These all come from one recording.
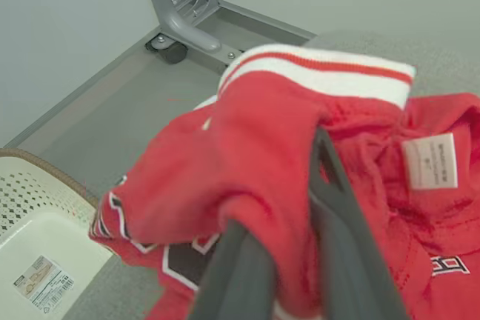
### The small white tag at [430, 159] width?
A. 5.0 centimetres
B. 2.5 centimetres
B

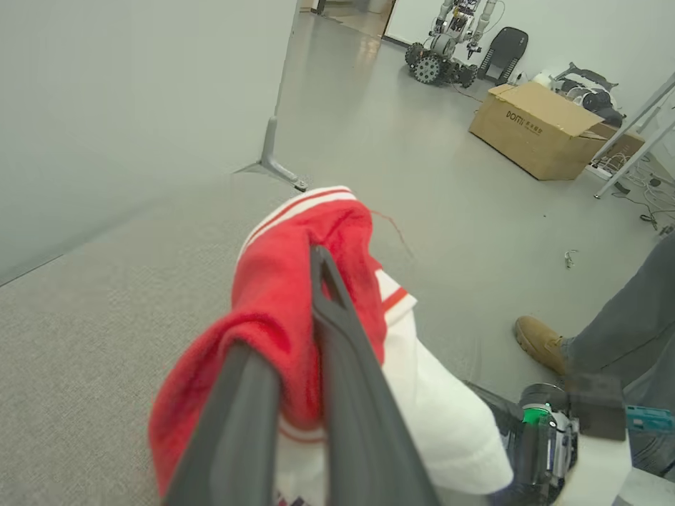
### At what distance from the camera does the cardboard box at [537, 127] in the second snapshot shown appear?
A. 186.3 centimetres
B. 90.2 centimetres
A

